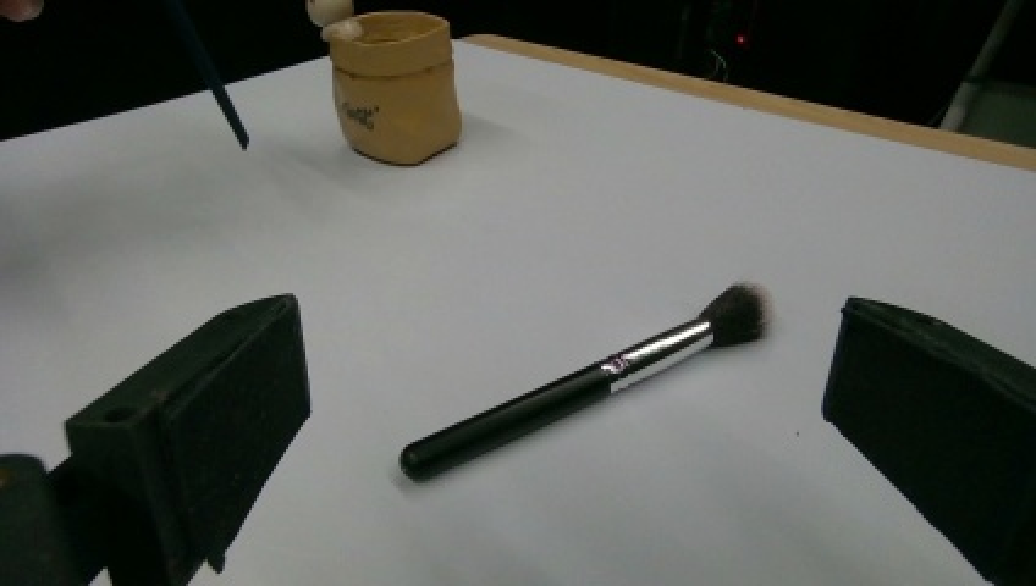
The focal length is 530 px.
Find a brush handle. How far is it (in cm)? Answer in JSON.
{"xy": [516, 418], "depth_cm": 17.3}
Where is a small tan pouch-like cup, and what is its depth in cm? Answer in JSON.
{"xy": [397, 106], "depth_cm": 32.0}
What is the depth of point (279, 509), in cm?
16.4
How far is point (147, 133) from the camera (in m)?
0.40
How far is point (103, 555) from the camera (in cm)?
5.7
